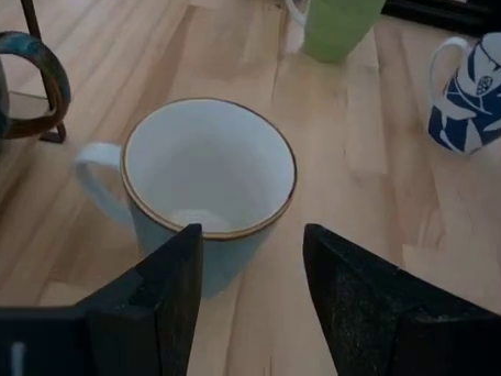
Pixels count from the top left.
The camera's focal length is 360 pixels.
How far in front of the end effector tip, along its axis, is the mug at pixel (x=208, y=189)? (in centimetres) 13.6cm.
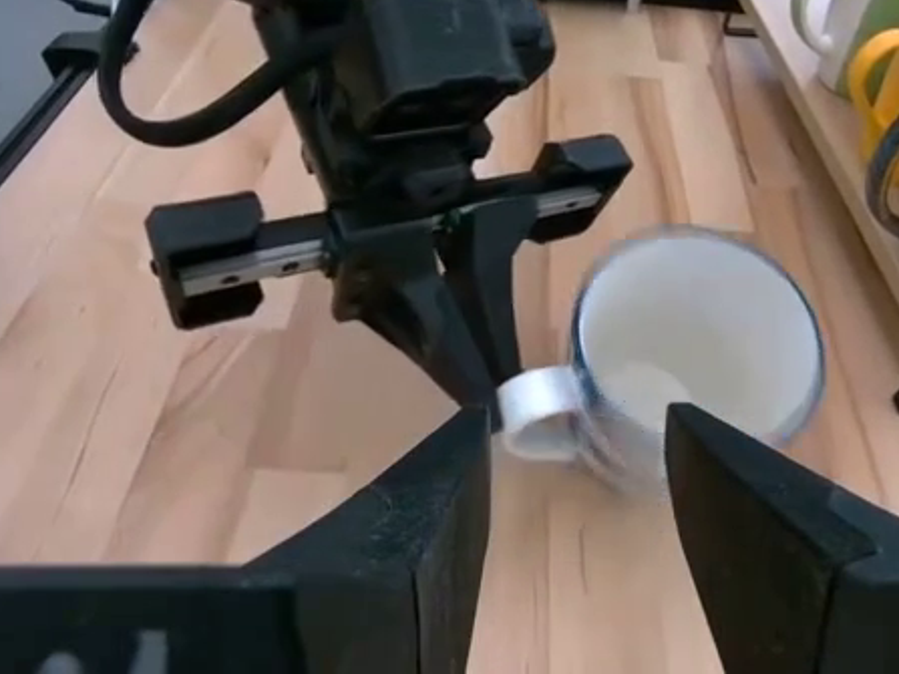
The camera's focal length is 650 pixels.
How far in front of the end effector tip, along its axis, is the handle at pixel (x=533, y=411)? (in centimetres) 9.5cm.
